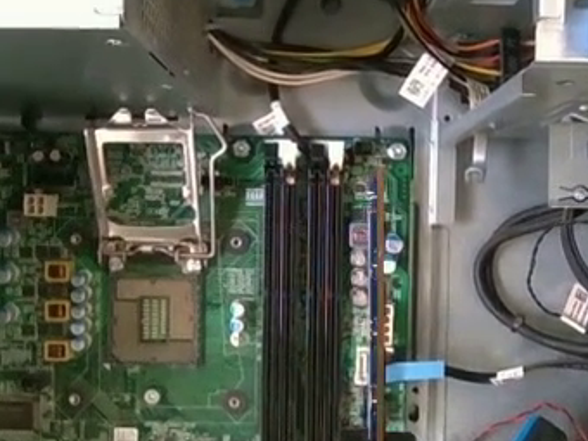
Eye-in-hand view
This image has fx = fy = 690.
Operator: For this image, is the processor socket at [153, 320] less than 10 cm away from the camera?
Robot: No.
Operator: For this image, is pixel [341, 402] less than 20 cm away from the camera?
Robot: No.
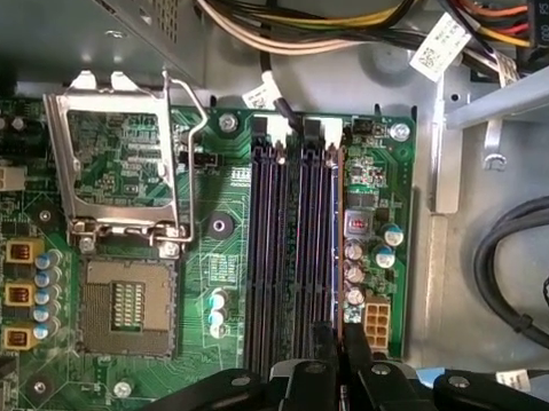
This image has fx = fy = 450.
Operator: For this image, is the motherboard at [216, 179] less than 10 cm away from the camera?
Robot: No.
Operator: For this image, is pixel [436, 96] less than 10 cm away from the camera?
Robot: No.
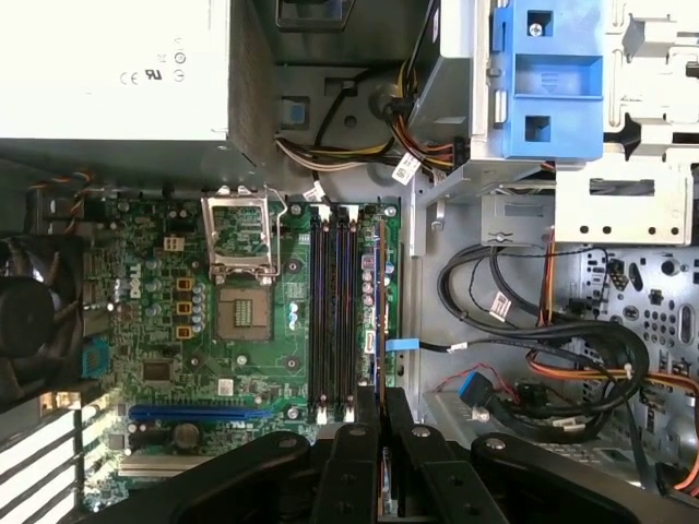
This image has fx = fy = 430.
Operator: For this image, is pixel [481, 55] less than 30 cm away from the camera?
Robot: Yes.
Operator: For this image, is pixel [245, 418] less than 25 cm away from the camera?
Robot: No.
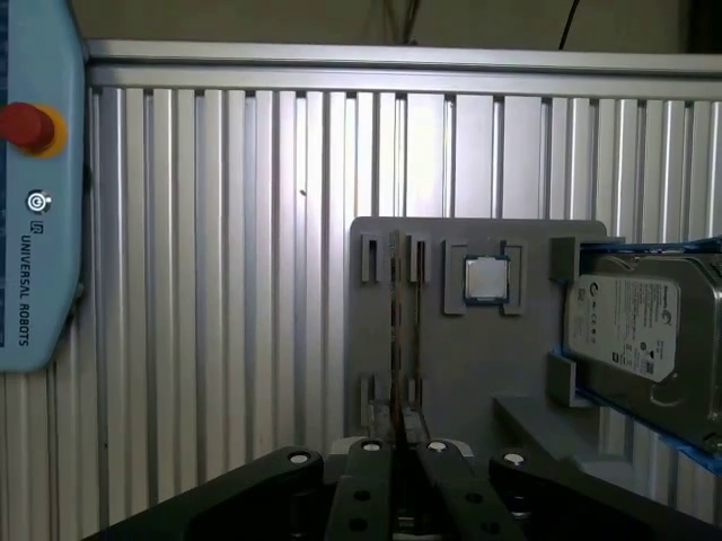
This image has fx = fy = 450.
Operator: For this image, is pixel [370, 85] less than 20 cm away from the camera?
Robot: No.
Operator: For this image, is the grey fixture plate at [452, 373] less than 50 cm away from the camera?
Robot: Yes.
